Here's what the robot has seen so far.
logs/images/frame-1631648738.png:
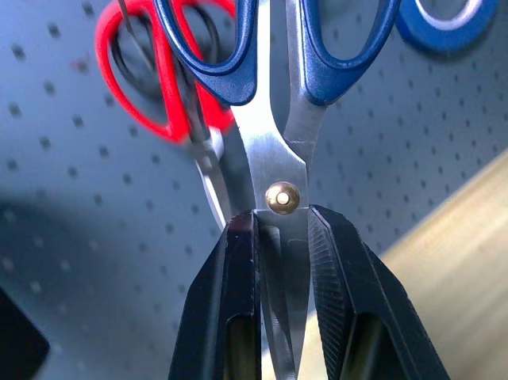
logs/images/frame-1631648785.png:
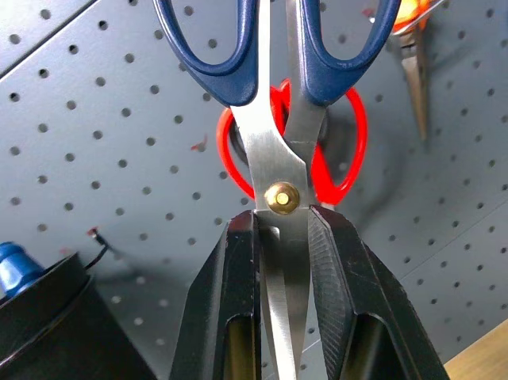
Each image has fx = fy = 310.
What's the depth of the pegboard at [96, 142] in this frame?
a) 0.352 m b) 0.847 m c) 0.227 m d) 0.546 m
c)
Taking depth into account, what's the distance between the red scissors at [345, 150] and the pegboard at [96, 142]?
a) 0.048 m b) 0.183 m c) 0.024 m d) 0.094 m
b)
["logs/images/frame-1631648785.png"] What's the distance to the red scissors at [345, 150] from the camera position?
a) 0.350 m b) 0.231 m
b)
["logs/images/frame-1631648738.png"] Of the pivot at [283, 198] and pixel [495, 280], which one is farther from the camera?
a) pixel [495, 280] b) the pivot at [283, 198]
a)
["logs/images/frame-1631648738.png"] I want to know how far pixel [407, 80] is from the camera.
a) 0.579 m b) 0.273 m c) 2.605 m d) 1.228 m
b)
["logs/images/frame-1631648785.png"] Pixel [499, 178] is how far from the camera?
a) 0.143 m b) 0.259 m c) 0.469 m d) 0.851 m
b)
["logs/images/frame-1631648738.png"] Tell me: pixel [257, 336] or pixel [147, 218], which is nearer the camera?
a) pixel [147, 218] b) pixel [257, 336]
b)
